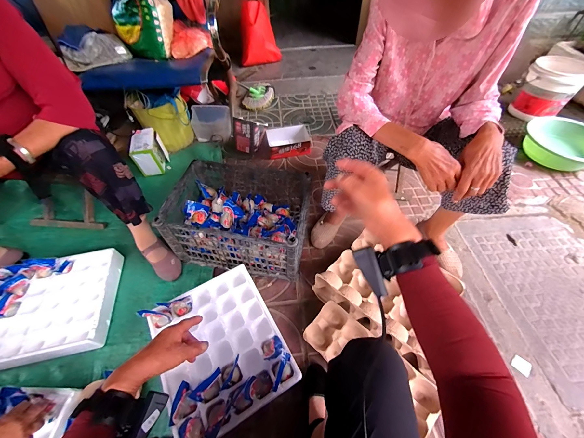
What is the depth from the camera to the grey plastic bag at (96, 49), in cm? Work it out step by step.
Edges: (63, 59), (125, 45)
True span parallel to the image plane ~ 28.6 cm
Span in the image = sqrt((125 - 63)**2 + (59 - 45)**2) = 64 px
Focal length ~ 250 px
Depth = focal length * true span / span in the image = 250 * 28.6 / 64 = 111.7 cm
